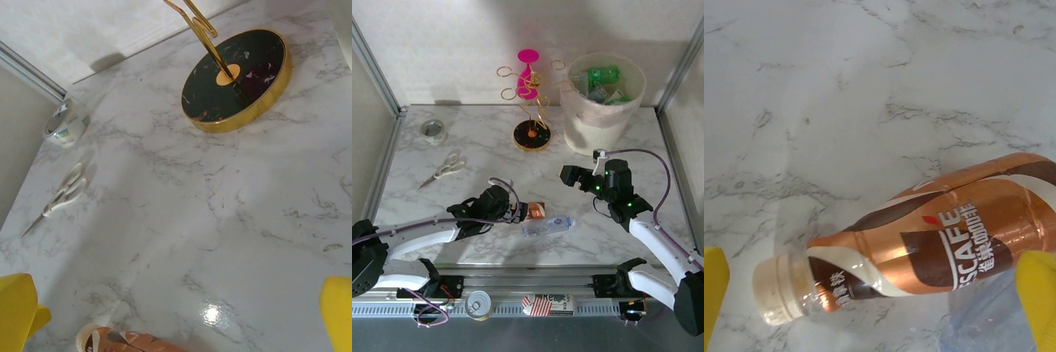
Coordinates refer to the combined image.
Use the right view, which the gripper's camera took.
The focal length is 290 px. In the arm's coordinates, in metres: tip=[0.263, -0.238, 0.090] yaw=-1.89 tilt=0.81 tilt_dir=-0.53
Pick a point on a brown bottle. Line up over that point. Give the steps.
Brown bottle: at (943, 235)
Where the gripper would land: (852, 261)
Gap right in the image ≈ 0.039 m
Gap up in the image ≈ 0.013 m
Image right, in the arm's axes = (cos(yaw), sin(yaw)) = (cos(-1.89), sin(-1.89)) = (-0.314, -0.949)
Image up, in the arm's axes = (-sin(yaw), cos(yaw)) = (0.949, -0.314)
Move = gap right × image right + gap up × image up = 0.039 × (-0.314, -0.949) + 0.013 × (0.949, -0.314) = (0.000, -0.041) m
Goal = tip + move = (0.263, -0.238) + (0.000, -0.041) = (0.263, -0.279) m
Distance to move = √(0.000² + (-0.041)²) = 0.041 m
Lined up already (within 0.02 m)? 0.041 ≥ 0.02, so no
